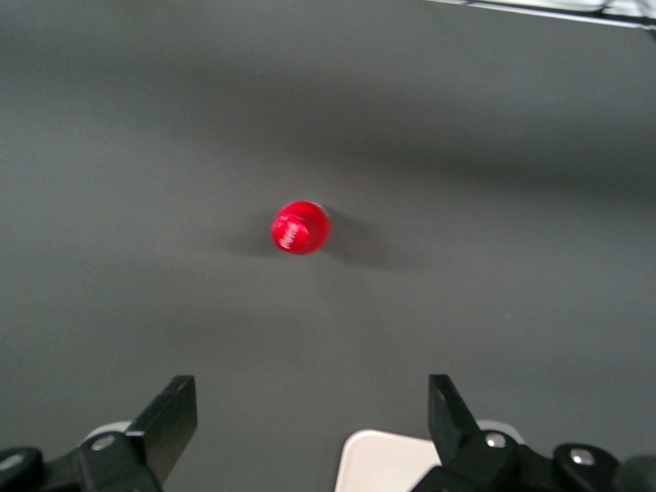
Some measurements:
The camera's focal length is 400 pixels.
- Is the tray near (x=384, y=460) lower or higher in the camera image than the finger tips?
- lower
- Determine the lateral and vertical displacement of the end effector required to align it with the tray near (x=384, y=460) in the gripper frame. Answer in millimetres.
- right: 76 mm, down: 269 mm
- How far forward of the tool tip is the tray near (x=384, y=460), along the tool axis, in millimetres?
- 324 mm
